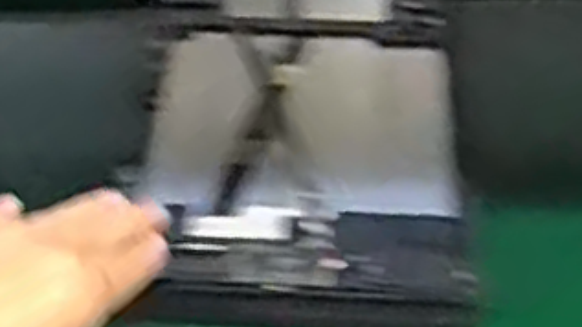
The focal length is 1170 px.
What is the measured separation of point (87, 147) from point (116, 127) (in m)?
0.02

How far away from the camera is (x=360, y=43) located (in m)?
0.59

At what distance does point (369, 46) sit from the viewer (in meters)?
0.58

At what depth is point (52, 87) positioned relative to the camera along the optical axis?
58.0 centimetres

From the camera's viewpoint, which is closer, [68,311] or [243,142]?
[68,311]

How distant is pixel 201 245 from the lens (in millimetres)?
480

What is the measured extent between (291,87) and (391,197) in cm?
9.2

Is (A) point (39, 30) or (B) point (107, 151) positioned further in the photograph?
(A) point (39, 30)

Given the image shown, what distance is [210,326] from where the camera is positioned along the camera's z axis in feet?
1.56

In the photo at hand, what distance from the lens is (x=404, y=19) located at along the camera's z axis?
1.984 feet

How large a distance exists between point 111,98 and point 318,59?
4.08 inches

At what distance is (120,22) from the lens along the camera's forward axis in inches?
24.40

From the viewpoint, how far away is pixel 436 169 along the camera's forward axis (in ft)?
1.77

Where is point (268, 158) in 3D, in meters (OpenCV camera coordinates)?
(-0.010, -0.002, 0.521)

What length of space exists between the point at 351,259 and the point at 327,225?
2.3 centimetres

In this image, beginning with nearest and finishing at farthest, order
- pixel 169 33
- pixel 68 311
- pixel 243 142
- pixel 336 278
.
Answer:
pixel 68 311, pixel 336 278, pixel 243 142, pixel 169 33

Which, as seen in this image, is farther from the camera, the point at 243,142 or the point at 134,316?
the point at 243,142

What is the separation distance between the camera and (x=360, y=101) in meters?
0.56

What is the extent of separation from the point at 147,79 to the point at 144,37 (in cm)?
4.2

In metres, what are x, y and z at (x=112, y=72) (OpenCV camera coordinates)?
(-0.088, -0.045, 0.580)

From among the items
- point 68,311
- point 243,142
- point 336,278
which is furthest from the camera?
point 243,142

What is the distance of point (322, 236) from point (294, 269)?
2.4 centimetres

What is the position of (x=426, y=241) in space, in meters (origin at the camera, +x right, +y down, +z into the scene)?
(0.055, 0.032, 0.480)
